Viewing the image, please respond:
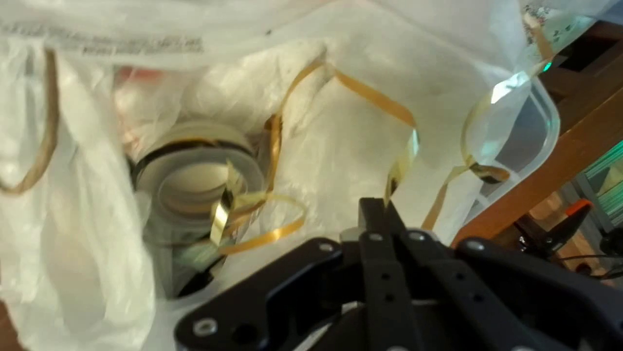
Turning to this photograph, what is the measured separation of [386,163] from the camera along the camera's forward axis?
0.739 ft

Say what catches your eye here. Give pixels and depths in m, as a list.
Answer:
- shiny ribbon (376,96): 0.216 m
- tape roll (167,163): 0.210 m

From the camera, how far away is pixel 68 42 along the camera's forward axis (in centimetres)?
12.9

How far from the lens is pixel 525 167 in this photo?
0.280 meters

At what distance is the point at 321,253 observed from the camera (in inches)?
4.57

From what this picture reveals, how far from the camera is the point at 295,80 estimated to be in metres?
0.240

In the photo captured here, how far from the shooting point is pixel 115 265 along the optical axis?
0.180m

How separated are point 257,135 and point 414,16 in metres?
0.136

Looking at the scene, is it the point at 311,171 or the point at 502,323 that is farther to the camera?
the point at 311,171

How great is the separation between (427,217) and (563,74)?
0.444 meters

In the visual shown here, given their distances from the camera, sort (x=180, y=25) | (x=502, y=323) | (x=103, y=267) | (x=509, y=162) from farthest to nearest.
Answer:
(x=509, y=162) > (x=103, y=267) > (x=180, y=25) > (x=502, y=323)

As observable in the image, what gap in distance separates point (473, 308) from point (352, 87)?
16.1 centimetres

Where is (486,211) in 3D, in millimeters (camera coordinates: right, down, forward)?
(218, 43, 453)

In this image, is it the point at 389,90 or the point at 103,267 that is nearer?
the point at 103,267

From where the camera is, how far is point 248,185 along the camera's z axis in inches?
9.56

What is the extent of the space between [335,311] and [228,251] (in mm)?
136

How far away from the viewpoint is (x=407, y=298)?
3.50 inches

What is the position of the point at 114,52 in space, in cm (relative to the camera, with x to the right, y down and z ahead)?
(-7.7, -4.8, 13.7)
